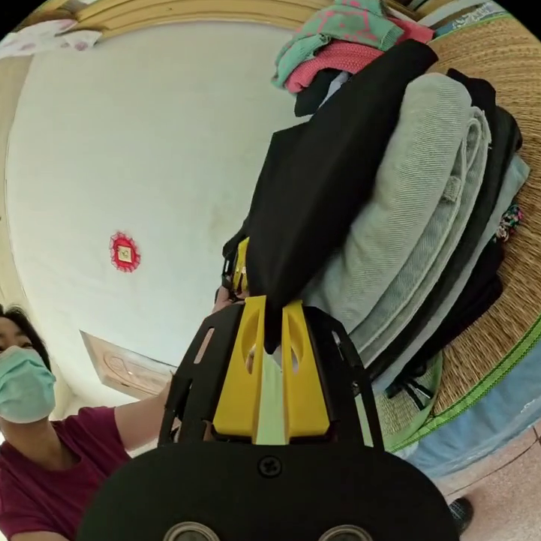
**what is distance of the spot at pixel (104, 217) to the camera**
Its depth is about 110.5 cm.

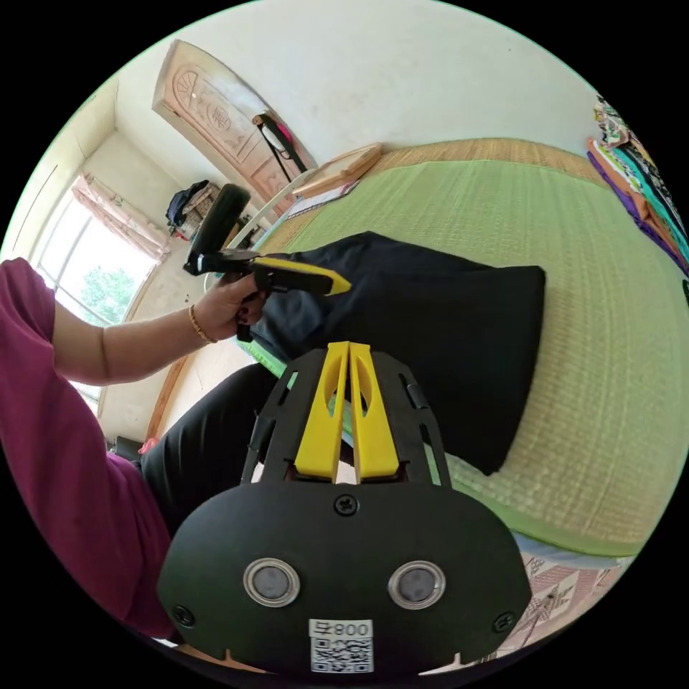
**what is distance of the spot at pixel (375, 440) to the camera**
Its depth is about 6.9 cm.

